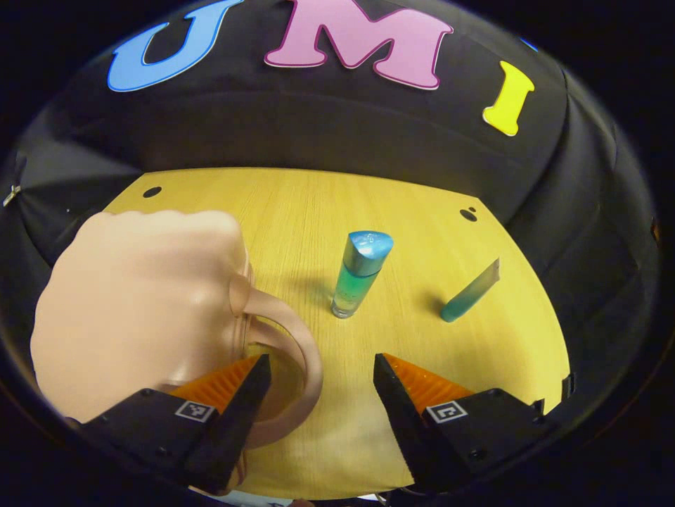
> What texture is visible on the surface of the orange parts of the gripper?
The orange parts have a ridged surface.
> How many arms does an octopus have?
Eight arms
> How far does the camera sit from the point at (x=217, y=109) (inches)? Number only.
14.3
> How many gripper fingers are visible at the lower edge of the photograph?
Two fingers
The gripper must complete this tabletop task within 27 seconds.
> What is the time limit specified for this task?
27 seconds
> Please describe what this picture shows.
A gripper faces a yellowish wood-grain tabletop holding a large pale pink handled vessel, a small blue-topped bottle and a teal tube, with colourful letters on a black backdrop behind.
